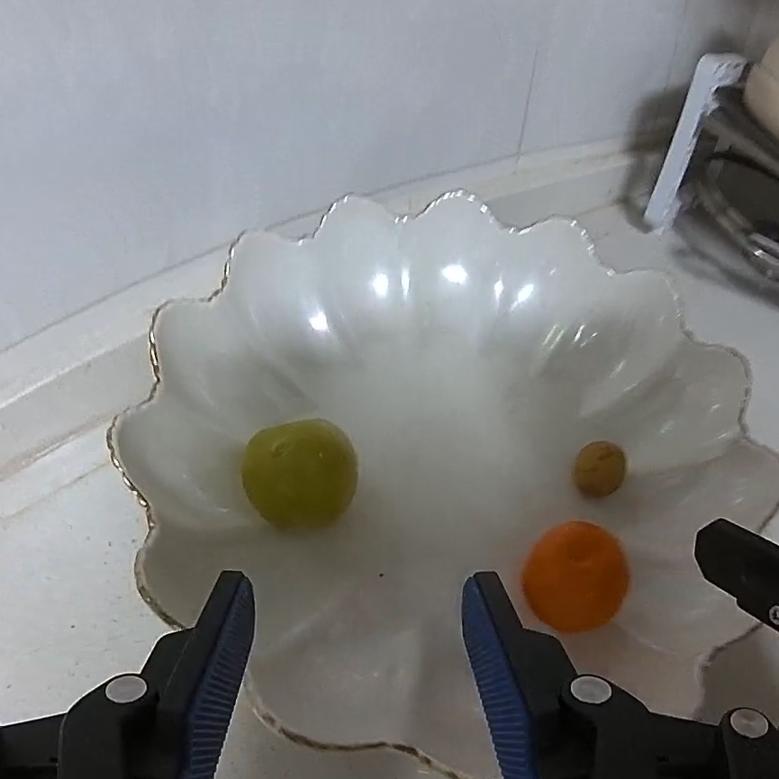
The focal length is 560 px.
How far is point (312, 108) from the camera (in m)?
0.238
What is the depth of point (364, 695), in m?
0.178
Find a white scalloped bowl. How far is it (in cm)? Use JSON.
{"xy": [471, 350], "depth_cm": 30.4}
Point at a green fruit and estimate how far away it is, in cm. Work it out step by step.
Position in the image: (301, 468)
Opposite edges: (241, 476), (356, 472)
Apparent span = sqrt((356 - 241)^2 + (476 - 472)^2) = 115 px
True span ≈ 4.7 cm
Depth = focal length * true span / apparent span = 560 * 4.7 / 115 = 22.9 cm
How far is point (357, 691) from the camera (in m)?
0.179
